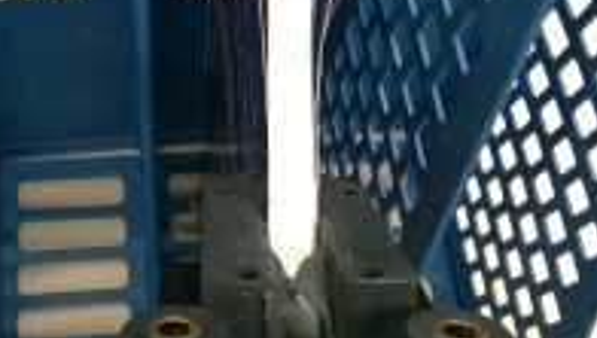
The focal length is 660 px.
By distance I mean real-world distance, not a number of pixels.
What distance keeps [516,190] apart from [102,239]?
22.4 cm

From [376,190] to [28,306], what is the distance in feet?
0.639

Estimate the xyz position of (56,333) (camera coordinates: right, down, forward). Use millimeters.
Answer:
(-124, 84, 324)

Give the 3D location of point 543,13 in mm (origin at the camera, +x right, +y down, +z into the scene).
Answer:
(51, -33, 147)

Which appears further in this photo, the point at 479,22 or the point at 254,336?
the point at 479,22

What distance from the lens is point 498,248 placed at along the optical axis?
326 millimetres

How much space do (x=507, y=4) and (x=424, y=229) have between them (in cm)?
7.5

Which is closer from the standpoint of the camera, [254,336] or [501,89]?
[254,336]

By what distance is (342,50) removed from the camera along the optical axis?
0.279 meters

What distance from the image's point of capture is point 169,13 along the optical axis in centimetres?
27.0

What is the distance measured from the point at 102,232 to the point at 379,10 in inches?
7.79

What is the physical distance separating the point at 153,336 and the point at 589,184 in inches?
9.06

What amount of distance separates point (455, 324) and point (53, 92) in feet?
0.898

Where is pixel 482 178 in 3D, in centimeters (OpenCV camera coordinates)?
(9.0, 0.5, 33.9)

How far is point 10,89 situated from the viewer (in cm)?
30.0

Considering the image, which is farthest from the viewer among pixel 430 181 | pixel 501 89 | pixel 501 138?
pixel 501 138

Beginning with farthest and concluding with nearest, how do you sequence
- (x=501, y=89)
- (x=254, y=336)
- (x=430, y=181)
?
(x=430, y=181) > (x=501, y=89) > (x=254, y=336)

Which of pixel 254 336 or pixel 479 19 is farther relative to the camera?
pixel 479 19

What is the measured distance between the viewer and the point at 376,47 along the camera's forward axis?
0.788 feet

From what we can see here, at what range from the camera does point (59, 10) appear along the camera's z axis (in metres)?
0.256

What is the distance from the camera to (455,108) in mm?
184

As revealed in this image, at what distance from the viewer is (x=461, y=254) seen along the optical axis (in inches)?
14.24

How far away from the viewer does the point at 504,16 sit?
0.160m
